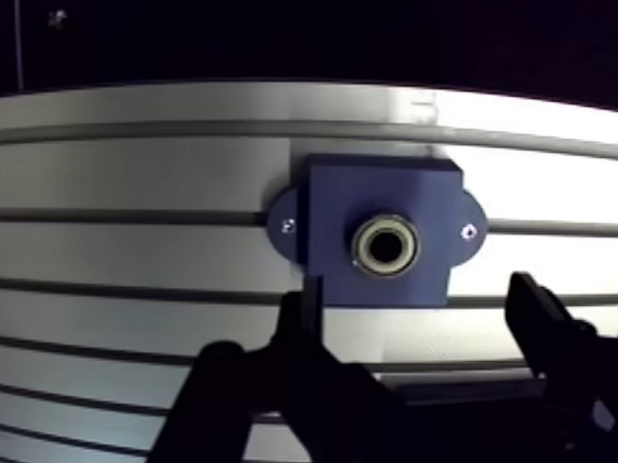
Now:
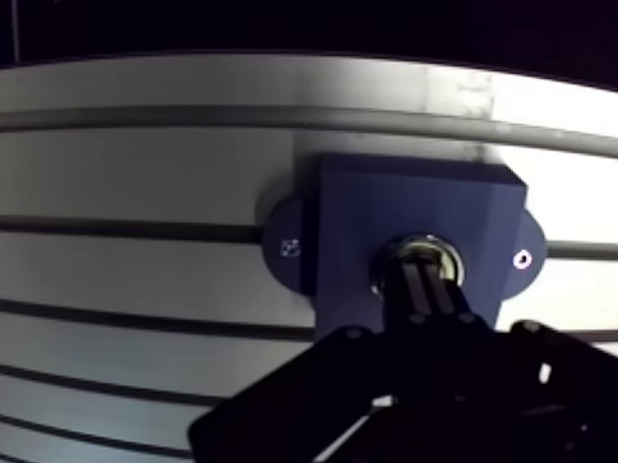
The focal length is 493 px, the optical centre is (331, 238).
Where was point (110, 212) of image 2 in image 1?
[142, 204]
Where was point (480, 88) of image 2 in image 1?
[428, 103]
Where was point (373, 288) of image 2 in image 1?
[352, 258]
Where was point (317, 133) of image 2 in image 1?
[307, 139]
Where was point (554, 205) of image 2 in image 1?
[494, 191]
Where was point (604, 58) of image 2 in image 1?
[535, 72]
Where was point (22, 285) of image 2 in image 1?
[61, 268]
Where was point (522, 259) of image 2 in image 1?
[469, 232]
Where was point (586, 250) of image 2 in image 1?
[525, 227]
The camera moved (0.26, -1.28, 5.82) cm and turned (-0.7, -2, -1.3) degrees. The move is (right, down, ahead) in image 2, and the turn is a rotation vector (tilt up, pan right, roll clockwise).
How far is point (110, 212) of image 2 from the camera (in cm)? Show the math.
Same point in image 1: (142, 204)
Lens distortion: too large to triangulate
Depth ≈ 19.7 cm
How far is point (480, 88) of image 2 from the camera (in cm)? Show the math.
Same point in image 1: (428, 103)
Lens distortion: too large to triangulate
Depth ≈ 17.4 cm
